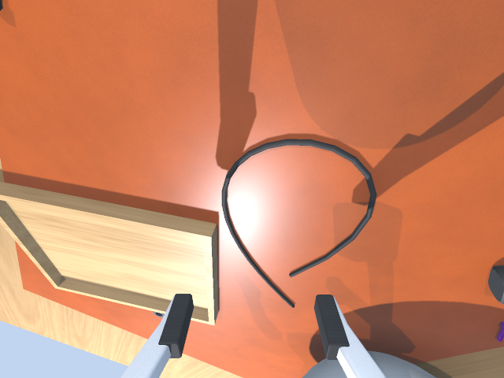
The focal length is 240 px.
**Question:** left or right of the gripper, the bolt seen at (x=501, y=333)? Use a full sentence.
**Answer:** To bring the tool in line with the bolt seen at (x=501, y=333), nudge it right.

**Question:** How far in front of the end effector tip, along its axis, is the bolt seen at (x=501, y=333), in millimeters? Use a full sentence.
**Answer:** In the pointing direction, the distance still to close between the jaws and the bolt seen at (x=501, y=333) is 26 millimeters.

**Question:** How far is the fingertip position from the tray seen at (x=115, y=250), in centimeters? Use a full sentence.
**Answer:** Distance from the claw tips to the tray seen at (x=115, y=250) is estimated at 14.6 centimeters.

